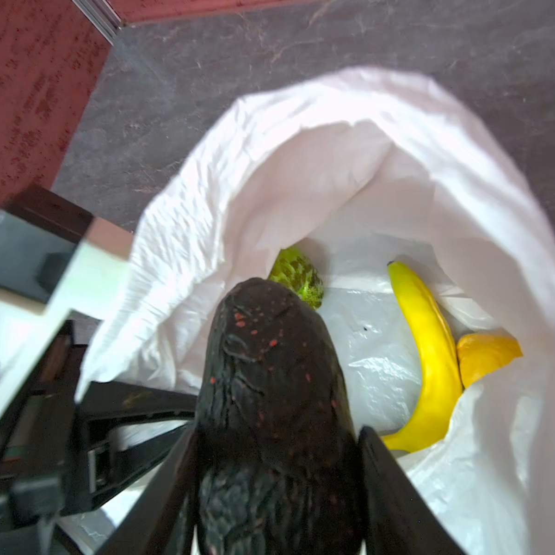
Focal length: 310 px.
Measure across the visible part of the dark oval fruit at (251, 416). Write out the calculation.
Real size ≈ 4.0 cm
Opposite edges: (196, 417), (350, 416)
Size in the image = √((350 − 196)² + (417 − 416)²) = 154 px
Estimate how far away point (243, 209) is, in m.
0.143
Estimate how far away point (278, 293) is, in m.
0.098
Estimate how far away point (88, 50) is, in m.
0.641
